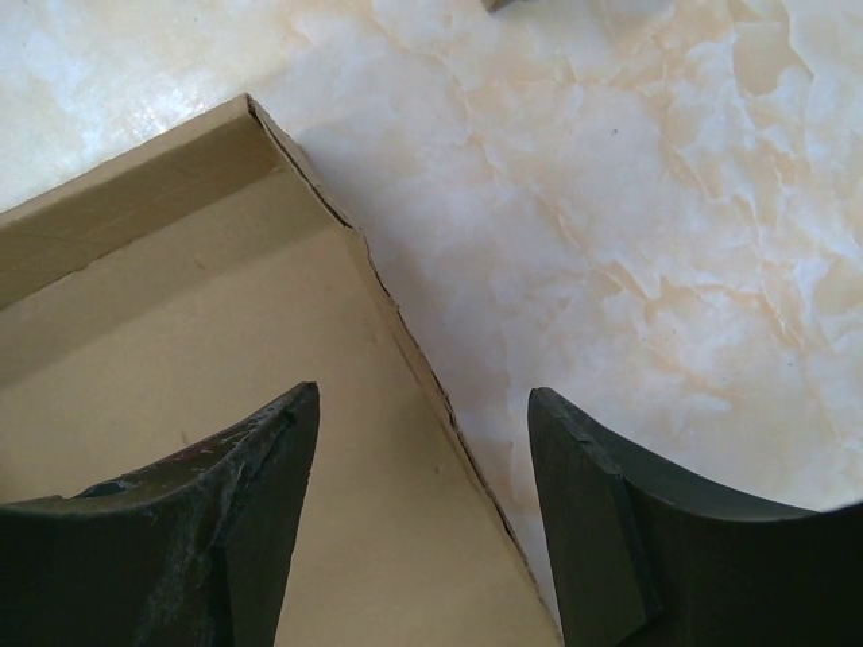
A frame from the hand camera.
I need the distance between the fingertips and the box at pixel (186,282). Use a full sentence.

Measured from the fingertips, the box is 111 mm away.

